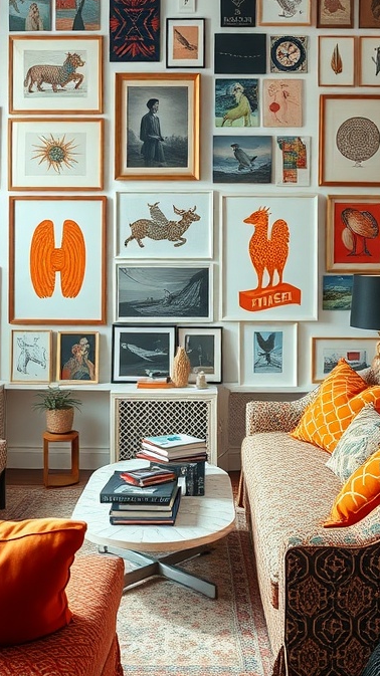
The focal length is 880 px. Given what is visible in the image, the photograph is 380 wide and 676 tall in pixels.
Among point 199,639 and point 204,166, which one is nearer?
point 199,639

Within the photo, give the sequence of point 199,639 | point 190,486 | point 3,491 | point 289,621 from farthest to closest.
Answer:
point 3,491 → point 190,486 → point 199,639 → point 289,621

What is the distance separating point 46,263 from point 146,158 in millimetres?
900

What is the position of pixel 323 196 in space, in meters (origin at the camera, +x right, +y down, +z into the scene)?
(0.82, -0.87, 5.39)

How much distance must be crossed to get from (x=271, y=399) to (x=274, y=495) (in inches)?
81.4

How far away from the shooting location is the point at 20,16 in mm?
5318

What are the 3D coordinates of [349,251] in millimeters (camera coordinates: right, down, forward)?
(979, -533, 5409)

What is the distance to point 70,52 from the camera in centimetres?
533

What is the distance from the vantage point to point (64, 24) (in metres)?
5.31

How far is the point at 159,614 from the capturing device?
3518 millimetres

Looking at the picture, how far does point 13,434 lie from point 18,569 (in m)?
3.88

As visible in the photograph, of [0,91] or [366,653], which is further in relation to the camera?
[0,91]

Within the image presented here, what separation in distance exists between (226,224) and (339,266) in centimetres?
74

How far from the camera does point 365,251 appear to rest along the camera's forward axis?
5.40 m

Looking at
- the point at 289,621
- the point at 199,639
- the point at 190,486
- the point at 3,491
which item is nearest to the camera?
the point at 289,621

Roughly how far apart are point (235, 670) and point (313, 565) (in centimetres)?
66

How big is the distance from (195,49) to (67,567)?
4.08m

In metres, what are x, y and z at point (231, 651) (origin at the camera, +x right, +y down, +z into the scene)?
(0.15, 1.13, 3.22)

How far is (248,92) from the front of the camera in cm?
534

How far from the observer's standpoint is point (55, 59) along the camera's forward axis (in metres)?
5.34

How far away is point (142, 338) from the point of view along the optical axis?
5.44m

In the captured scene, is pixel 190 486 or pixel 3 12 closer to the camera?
pixel 190 486

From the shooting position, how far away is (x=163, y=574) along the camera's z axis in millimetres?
3826
